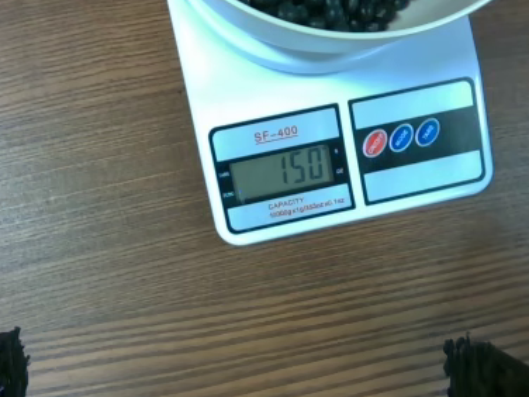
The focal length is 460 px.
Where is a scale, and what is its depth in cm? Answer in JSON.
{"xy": [342, 137], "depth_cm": 23.6}
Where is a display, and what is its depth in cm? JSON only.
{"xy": [290, 171], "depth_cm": 23.6}
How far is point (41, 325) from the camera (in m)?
0.246
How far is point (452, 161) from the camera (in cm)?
24.2
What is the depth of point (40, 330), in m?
0.246
